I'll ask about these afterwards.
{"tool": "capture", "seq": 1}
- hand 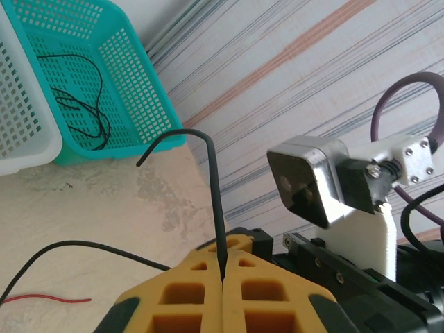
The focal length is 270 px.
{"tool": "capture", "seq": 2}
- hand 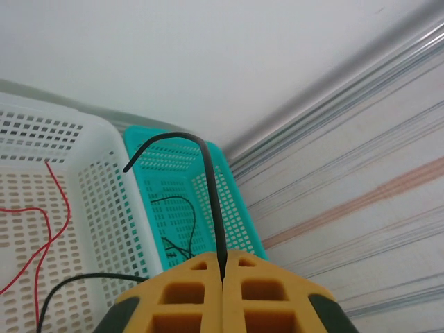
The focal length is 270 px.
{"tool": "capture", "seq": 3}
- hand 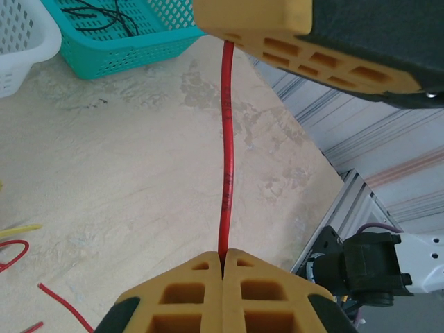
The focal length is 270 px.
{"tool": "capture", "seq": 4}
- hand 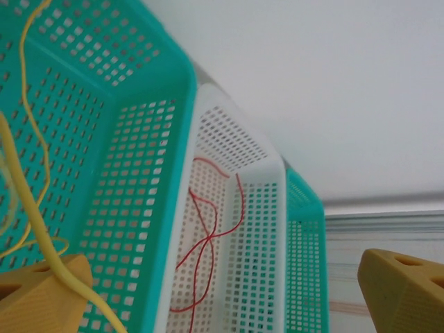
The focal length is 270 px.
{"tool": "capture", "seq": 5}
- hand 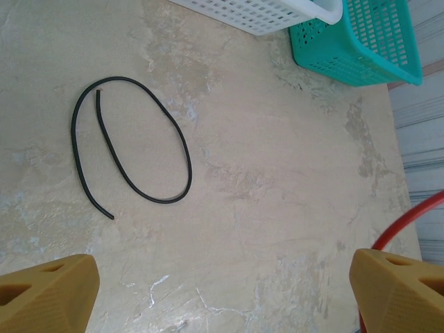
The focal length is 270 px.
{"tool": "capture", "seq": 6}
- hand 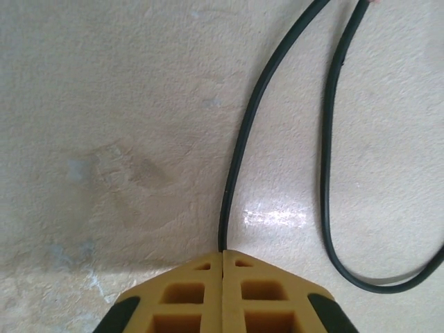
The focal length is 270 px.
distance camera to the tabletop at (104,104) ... 7.6cm
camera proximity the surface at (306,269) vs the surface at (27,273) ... The surface at (27,273)
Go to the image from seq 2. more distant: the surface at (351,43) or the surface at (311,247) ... The surface at (311,247)
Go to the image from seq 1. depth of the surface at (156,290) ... 6.7cm
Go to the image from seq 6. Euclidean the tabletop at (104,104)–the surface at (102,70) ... 0.9cm
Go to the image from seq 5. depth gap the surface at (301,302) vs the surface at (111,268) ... 12.4cm
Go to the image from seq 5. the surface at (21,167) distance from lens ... 19.2cm
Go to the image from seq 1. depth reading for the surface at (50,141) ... 33.2cm
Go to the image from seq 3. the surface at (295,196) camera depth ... 50.7cm
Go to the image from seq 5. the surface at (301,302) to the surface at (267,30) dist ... 35.2cm
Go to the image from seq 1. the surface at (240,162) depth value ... 76.5cm
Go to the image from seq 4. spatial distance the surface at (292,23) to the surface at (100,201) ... 31.3cm
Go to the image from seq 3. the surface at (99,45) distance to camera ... 28.6cm
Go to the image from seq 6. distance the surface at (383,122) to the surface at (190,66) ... 7.0cm
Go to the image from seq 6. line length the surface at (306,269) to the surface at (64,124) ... 10.3cm
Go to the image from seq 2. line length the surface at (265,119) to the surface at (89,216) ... 55.7cm
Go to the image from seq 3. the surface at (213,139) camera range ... 46.0cm
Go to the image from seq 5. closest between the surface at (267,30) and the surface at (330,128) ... The surface at (267,30)
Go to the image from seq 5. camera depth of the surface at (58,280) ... 7.4cm
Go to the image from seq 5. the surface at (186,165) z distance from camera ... 27.6cm
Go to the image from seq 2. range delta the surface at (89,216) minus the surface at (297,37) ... -12.0cm
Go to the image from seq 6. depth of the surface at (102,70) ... 7.3cm
